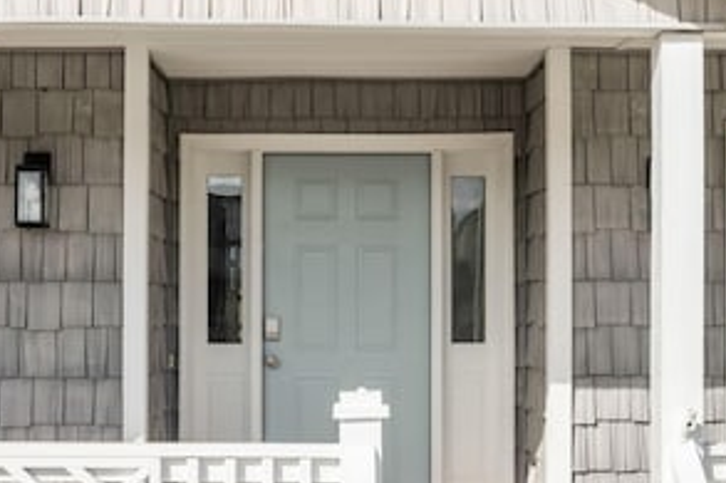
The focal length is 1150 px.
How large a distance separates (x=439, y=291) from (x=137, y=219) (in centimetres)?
159

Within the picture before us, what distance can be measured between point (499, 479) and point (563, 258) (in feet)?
4.19

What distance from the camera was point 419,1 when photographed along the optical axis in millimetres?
3786

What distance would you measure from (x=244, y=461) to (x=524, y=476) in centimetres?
232

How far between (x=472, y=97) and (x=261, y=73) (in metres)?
1.03

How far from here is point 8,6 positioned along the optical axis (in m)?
3.72

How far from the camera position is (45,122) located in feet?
16.6

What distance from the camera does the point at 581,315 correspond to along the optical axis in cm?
511

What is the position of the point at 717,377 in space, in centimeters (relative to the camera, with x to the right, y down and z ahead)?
(160, 62, 517)

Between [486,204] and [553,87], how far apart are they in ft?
2.73

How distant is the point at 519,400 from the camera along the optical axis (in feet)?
18.6

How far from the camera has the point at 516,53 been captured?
517 centimetres

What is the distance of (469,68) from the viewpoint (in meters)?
5.45

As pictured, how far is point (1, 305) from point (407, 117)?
6.91ft

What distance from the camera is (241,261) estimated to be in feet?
18.9

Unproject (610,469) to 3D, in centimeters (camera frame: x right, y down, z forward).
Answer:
(112, 103, 512)

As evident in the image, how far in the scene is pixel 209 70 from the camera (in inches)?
217

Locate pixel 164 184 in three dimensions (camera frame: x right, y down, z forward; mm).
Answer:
(-931, -264, 5457)
